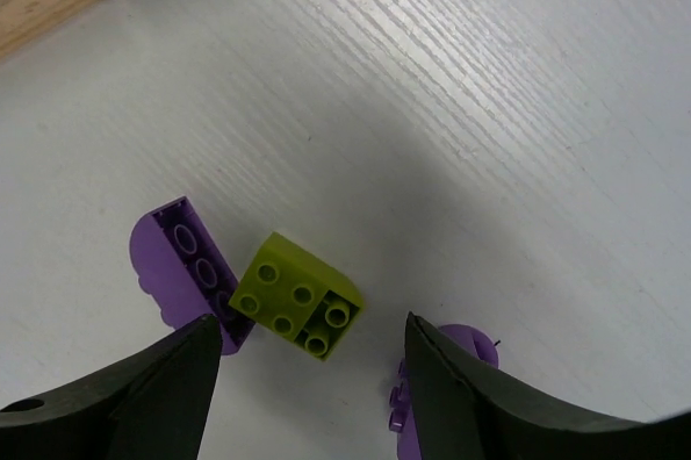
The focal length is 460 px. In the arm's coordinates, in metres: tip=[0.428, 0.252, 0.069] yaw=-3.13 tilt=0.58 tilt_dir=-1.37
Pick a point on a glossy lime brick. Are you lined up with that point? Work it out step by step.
Glossy lime brick: pixel (290, 290)
Going straight down, the gripper lands at: (325, 292)
Error right in the image ≈ -0.014 m
Error up in the image ≈ -0.001 m
Image right, in the arm's axes = (cos(yaw), sin(yaw)) = (cos(-3.13), sin(-3.13)) = (-1.000, -0.012)
Image up, in the arm's axes = (-sin(yaw), cos(yaw)) = (0.012, -1.000)
Move = error right × image right + error up × image up = -0.014 × (-1.000, -0.012) + (-0.001) × (0.012, -1.000) = (0.014, 0.001) m
Target = tip + move = (0.428, 0.252) + (0.014, 0.001) = (0.442, 0.253) m
Distance to move = √(0.014² + 0.001²) = 0.014 m
Lined up (within 0.02 m)? 0.014 < 0.02, so yes
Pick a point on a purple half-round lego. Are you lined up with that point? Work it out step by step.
Purple half-round lego: pixel (182, 270)
Going straight down, the gripper lands at: (325, 292)
Error right in the image ≈ -0.053 m
Error up in the image ≈ 0.010 m
Image right, in the arm's axes = (cos(yaw), sin(yaw)) = (cos(-3.13), sin(-3.13)) = (-1.000, -0.012)
Image up, in the arm's axes = (-sin(yaw), cos(yaw)) = (0.012, -1.000)
Move = error right × image right + error up × image up = -0.053 × (-1.000, -0.012) + 0.010 × (0.012, -1.000) = (0.053, -0.009) m
Target = tip + move = (0.428, 0.252) + (0.053, -0.009) = (0.481, 0.243) m
Distance to move = √(0.053² + (-0.009)²) = 0.054 m
Lined up (within 0.02 m)? 0.054 ≥ 0.02, so no
